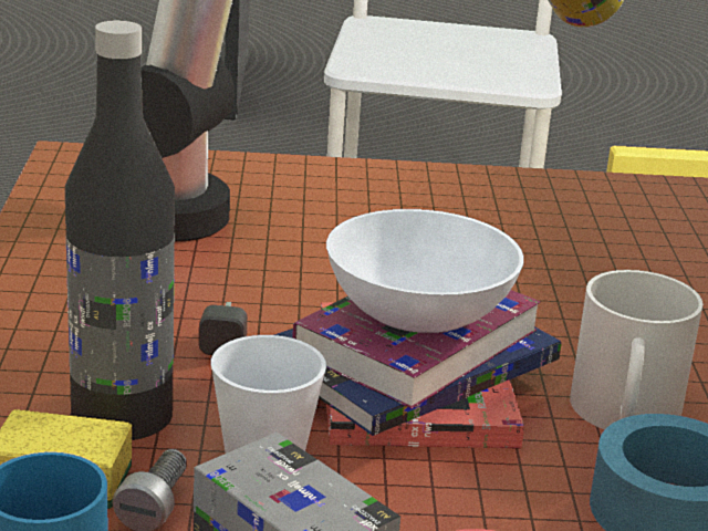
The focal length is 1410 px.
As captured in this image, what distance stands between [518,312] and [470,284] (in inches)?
1.74

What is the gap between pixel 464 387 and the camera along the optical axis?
1.074 m

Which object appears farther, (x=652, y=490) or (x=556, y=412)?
(x=556, y=412)

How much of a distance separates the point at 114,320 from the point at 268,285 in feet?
0.983

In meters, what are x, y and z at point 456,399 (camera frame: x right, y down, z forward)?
(0.078, 0.102, 1.074)

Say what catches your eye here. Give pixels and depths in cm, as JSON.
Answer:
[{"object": "charger", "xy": [221, 326], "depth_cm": 114.1}, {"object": "bottle", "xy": [121, 252], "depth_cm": 96.8}, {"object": "mug", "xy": [632, 349], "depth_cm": 103.7}]

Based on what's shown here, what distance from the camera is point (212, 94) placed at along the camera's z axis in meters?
1.322

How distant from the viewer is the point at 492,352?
110.5cm

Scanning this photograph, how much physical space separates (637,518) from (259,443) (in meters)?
0.260

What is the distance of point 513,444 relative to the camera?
105.6 cm

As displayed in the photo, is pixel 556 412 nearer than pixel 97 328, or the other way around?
pixel 97 328

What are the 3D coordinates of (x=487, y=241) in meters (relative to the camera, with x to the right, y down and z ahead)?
(0.107, -0.019, 1.132)

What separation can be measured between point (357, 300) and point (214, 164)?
1.690 ft

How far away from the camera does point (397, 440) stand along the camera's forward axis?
3.440 feet

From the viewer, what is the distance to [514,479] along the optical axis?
3.352ft

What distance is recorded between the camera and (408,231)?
1.153 meters

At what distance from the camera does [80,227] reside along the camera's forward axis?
38.08 inches
